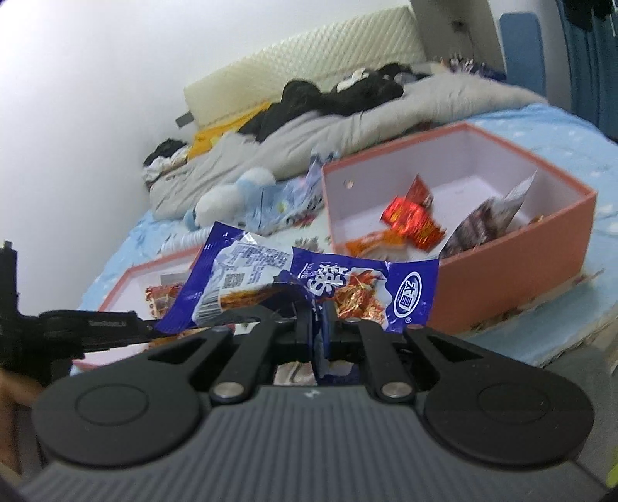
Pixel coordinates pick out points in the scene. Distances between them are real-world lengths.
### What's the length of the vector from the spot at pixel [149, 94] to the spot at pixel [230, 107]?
2.6 feet

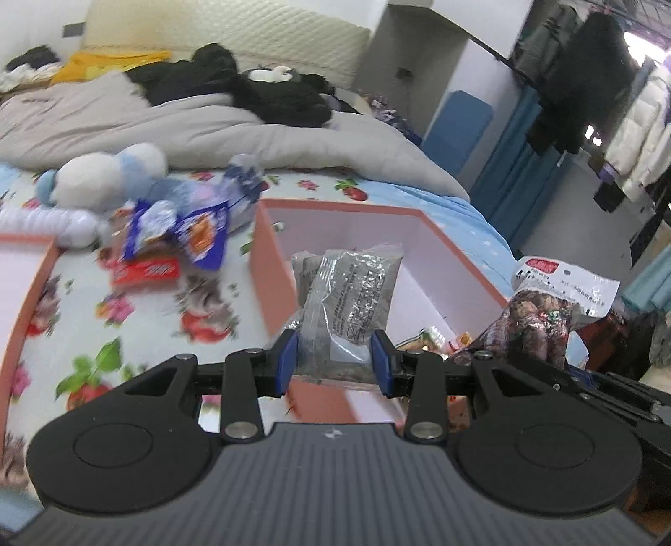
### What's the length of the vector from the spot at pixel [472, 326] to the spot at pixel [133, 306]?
1.7 feet

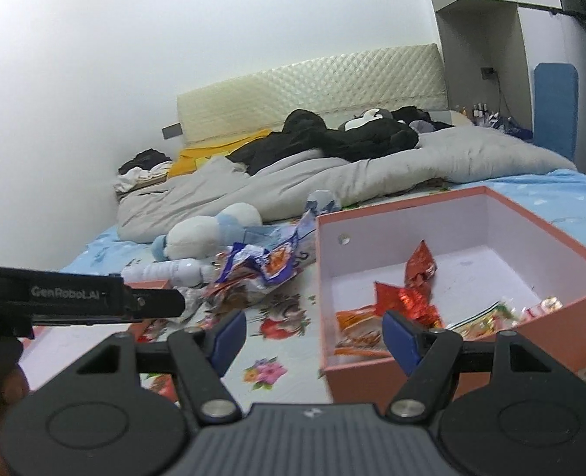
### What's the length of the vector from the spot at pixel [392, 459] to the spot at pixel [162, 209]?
3.8 feet

